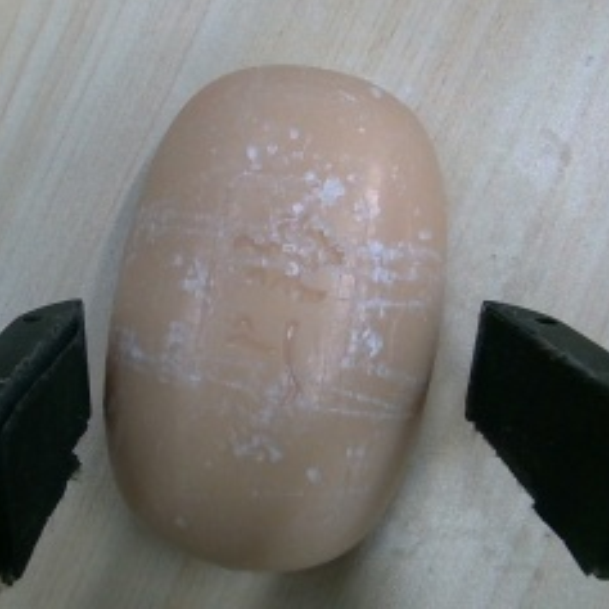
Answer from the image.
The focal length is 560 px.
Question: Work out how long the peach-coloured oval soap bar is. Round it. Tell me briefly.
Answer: I'd say 9 cm.

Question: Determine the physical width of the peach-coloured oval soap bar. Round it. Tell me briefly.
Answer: Close to 6 cm.

